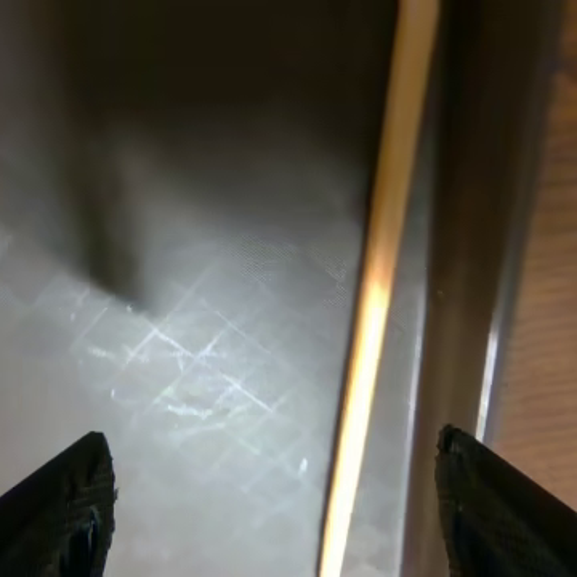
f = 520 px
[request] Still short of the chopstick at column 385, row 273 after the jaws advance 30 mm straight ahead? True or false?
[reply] True.
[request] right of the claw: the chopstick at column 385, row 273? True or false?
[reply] True.
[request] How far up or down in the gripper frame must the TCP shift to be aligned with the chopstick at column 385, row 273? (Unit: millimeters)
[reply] Up 23 mm.
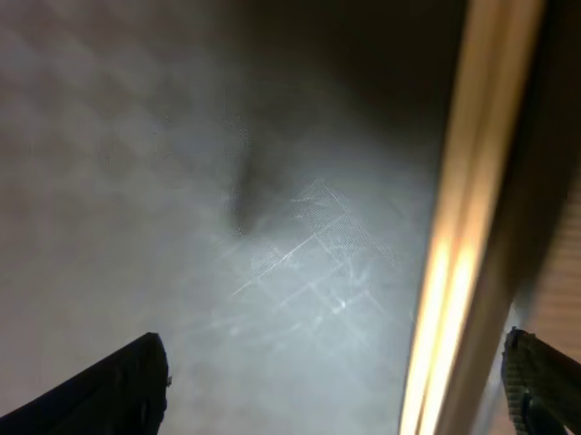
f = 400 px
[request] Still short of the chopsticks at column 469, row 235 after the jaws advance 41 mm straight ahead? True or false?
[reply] False.
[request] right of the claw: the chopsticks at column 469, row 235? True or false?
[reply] True.
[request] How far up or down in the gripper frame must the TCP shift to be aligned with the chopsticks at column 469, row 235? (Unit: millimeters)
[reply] Up 21 mm.
